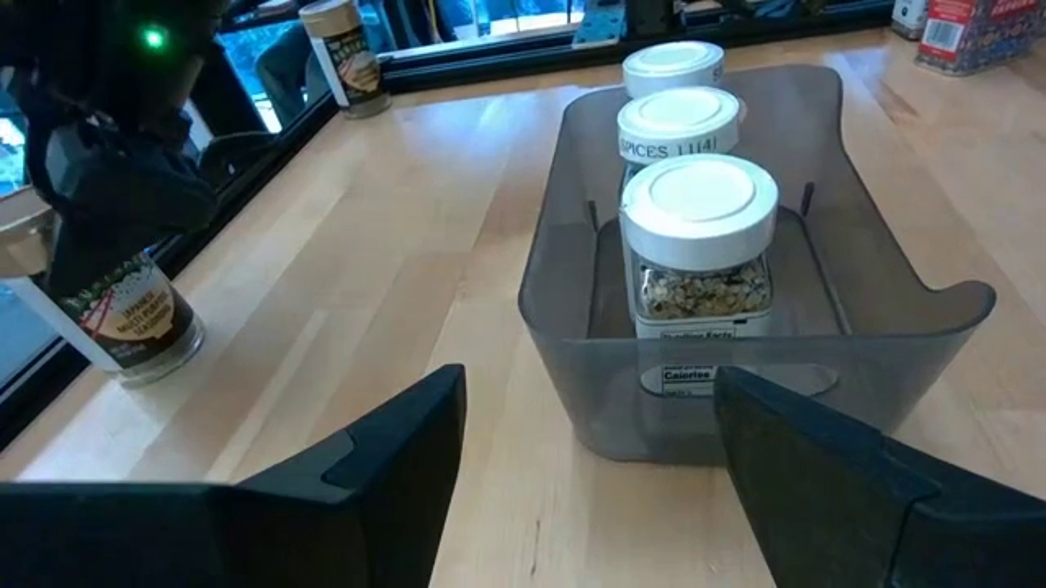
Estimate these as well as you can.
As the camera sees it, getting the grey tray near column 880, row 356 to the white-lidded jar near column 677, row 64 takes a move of 3.2 centimeters to the left, 11.9 centimeters up and 8.5 centimeters forward.
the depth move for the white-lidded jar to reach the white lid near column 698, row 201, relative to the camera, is closer
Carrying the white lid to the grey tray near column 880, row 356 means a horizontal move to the right in the frame.
